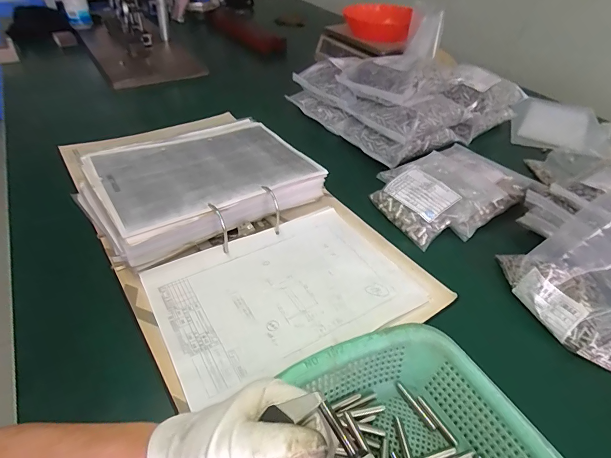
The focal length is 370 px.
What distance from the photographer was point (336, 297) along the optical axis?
1.501ft

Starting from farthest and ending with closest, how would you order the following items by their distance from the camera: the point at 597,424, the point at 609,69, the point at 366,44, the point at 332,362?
the point at 609,69, the point at 366,44, the point at 597,424, the point at 332,362

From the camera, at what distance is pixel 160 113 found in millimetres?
906

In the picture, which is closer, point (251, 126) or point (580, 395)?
point (580, 395)

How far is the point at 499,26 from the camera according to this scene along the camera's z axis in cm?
144.6

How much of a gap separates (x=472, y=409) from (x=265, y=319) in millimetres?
226

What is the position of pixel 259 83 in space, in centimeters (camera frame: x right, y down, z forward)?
(-12.7, -40.5, 102.0)

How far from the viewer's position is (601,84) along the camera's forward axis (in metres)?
1.46

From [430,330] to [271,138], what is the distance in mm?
434

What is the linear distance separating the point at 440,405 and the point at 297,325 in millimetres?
166

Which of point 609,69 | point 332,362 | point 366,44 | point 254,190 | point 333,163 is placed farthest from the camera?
point 609,69

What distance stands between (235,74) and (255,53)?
4.94 inches

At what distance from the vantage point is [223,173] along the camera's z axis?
539 millimetres

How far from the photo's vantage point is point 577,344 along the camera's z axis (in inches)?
16.16

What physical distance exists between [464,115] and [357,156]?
0.726 feet

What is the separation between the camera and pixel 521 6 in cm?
138.5

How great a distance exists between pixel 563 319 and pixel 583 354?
0.04m

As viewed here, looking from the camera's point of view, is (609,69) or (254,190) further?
(609,69)

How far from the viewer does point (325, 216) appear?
1.871 ft

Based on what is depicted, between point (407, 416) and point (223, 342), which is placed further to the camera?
point (223, 342)

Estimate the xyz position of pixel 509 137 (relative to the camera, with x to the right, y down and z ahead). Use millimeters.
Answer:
(449, -201, 809)

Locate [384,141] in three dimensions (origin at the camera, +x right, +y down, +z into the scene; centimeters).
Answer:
(15.1, -16.6, 70.0)

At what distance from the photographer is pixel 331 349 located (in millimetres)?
322
